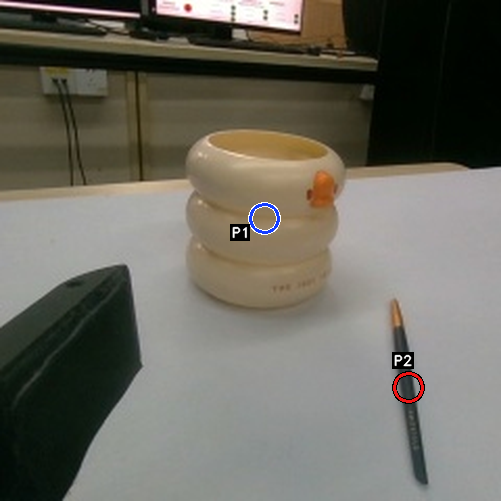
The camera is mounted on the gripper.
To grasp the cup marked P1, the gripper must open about 0.096 meters.
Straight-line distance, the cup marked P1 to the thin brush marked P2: 0.125 meters.
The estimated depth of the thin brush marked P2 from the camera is 0.242 meters.
